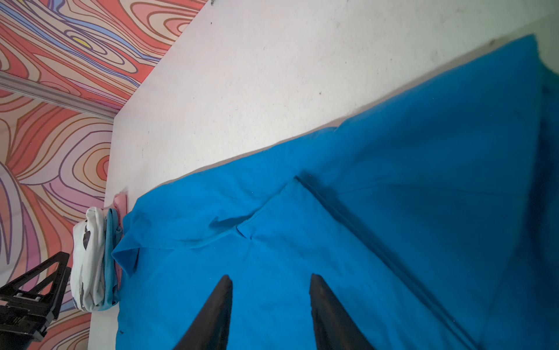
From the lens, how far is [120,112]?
25.44 inches

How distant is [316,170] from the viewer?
0.17m

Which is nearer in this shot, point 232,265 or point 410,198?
point 410,198

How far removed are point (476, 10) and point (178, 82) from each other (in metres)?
0.41

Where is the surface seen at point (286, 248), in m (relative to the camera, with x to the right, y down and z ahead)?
(0.017, 0.062, 0.176)

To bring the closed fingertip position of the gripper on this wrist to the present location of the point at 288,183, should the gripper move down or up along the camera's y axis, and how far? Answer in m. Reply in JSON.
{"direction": "up", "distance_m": 0.043}

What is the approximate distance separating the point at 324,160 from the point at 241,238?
4.64 inches

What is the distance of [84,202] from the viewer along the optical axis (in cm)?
64.2

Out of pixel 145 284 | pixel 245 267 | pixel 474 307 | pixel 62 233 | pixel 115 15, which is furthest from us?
pixel 62 233

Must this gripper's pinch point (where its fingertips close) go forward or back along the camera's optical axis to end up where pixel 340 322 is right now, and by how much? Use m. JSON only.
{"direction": "back", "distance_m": 0.030}

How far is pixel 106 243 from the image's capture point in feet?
1.42

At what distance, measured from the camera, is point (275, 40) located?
0.23 meters

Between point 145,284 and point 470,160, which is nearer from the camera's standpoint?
point 470,160

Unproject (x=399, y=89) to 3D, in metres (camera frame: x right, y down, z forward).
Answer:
(0.095, -0.058, 0.141)

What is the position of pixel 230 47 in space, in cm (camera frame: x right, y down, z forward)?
(-5.5, -17.6, 28.8)

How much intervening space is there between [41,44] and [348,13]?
2.305ft

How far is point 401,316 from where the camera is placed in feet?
0.40

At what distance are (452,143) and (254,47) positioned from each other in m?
0.23

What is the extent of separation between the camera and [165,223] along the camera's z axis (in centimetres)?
33.4

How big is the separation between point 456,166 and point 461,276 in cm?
5.7

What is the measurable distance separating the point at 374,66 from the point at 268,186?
0.13 metres

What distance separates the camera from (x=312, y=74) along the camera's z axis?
0.626ft

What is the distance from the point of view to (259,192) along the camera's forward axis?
20.4 centimetres

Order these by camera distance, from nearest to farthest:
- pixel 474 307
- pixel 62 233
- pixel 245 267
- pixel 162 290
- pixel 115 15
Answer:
1. pixel 474 307
2. pixel 245 267
3. pixel 162 290
4. pixel 115 15
5. pixel 62 233

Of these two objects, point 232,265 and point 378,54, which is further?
point 232,265

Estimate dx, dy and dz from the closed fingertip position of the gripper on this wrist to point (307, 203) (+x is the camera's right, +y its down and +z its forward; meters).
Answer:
(0.034, -0.028, 0.071)

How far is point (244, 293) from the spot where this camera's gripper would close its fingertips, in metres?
0.13
